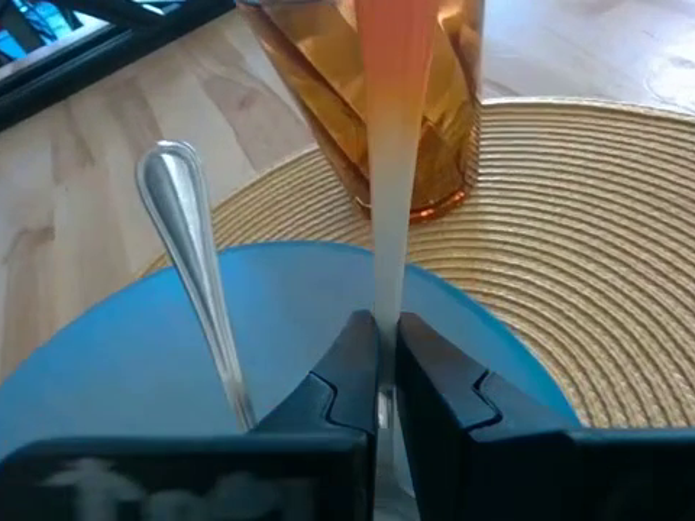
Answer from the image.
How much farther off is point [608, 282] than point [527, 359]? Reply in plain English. 7.1cm behind.
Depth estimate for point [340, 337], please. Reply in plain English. Close to 9.1cm.
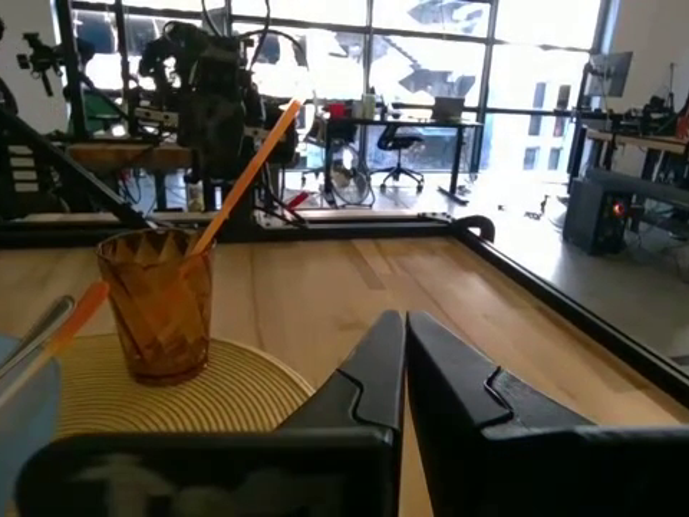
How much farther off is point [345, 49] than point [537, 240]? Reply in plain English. 84.1cm behind.
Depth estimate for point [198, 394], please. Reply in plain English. Close to 37.6cm.
